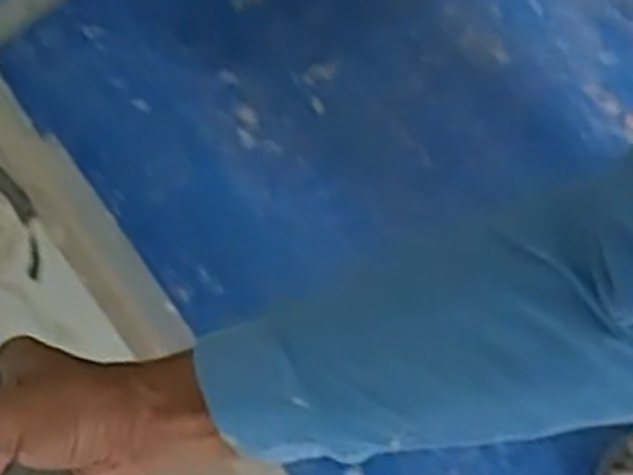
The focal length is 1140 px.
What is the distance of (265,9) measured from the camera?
1.49 meters

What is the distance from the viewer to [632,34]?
4.879 ft

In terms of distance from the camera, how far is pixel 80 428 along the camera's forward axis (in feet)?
1.67

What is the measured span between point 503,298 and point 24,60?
1.09 m

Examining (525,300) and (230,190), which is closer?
(525,300)

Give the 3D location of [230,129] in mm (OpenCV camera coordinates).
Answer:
(-108, -135, 1428)

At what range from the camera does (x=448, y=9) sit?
1.49 meters

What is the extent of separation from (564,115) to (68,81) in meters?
0.62

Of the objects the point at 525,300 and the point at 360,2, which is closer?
the point at 525,300

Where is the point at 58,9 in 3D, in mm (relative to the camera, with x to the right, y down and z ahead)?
(-330, -292, 1445)

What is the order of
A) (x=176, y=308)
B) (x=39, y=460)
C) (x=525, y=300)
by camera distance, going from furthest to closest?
(x=176, y=308)
(x=39, y=460)
(x=525, y=300)

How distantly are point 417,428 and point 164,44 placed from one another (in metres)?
1.07

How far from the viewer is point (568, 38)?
1488 mm

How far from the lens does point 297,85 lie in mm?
1459

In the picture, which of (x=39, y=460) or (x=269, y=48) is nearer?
(x=39, y=460)

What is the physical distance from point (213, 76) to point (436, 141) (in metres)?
0.29

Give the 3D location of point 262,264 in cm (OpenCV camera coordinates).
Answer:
(-6.6, 3.3, 137.9)

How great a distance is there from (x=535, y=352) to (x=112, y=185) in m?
1.00

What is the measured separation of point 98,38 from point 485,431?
109.2 centimetres

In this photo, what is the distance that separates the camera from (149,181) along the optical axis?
1.39 metres

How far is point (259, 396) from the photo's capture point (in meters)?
0.49

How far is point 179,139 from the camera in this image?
4.631ft

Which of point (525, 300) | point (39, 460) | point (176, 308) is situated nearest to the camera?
point (525, 300)
